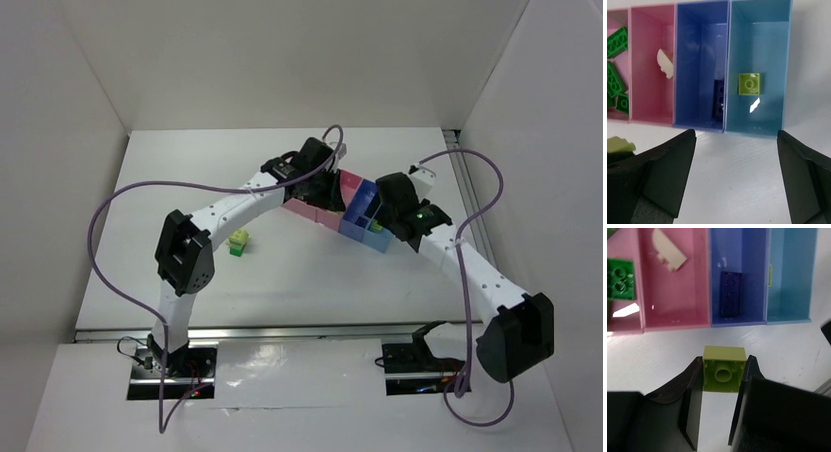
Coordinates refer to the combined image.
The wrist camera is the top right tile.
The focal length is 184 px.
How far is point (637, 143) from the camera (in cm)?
35.6
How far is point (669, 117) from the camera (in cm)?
30.8
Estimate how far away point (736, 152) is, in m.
0.309
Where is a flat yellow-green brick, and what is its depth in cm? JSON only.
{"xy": [749, 84], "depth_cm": 27.0}
